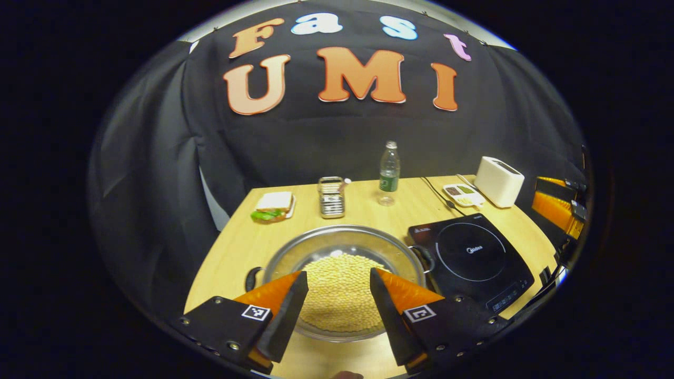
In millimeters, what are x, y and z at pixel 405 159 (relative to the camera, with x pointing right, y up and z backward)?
(322, 172, -722)

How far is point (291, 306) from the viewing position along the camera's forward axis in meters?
0.086

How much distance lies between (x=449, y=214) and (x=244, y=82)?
3.179 ft

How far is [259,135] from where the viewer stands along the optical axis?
0.656 metres

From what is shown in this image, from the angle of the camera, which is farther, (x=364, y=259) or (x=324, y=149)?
(x=324, y=149)

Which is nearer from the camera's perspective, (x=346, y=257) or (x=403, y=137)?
(x=346, y=257)

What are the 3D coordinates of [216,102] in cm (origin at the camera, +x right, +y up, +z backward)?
(-55.4, 47.4, -52.1)

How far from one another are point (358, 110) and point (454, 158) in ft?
1.875

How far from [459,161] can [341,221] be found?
2.463 ft

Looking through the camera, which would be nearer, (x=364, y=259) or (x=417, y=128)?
(x=364, y=259)

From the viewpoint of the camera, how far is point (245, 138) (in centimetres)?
65.5

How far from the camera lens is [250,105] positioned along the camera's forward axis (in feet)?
1.836

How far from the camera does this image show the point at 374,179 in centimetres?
78.3

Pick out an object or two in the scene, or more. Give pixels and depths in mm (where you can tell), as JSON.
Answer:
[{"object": "table", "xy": [231, 247], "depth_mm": 386}, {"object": "pot", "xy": [342, 262], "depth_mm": 328}, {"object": "cooktop", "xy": [474, 258]}]

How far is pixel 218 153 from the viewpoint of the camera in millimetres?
667

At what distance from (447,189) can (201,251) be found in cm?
117.7

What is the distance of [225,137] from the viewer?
2.102ft

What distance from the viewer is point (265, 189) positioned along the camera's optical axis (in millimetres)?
710
